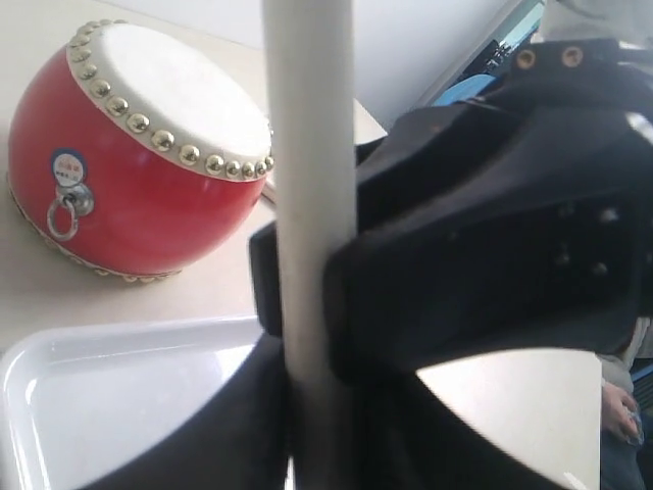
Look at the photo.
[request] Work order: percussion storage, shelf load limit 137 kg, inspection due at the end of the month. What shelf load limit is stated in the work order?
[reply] 137 kg
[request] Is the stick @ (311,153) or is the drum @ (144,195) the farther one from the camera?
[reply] The drum
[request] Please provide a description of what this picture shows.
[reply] A black robotic gripper holds a pale stick upright in front of a red drum with a white drumhead and gold-coloured studs, beside a white tray on a light surface, with part of a person visible at the right edge.
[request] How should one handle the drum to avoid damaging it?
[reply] It should be supported by its body, without pressing sharp objects against the drumhead.
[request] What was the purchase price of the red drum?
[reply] The photo does not show the price of the drum, so it cannot be determined.
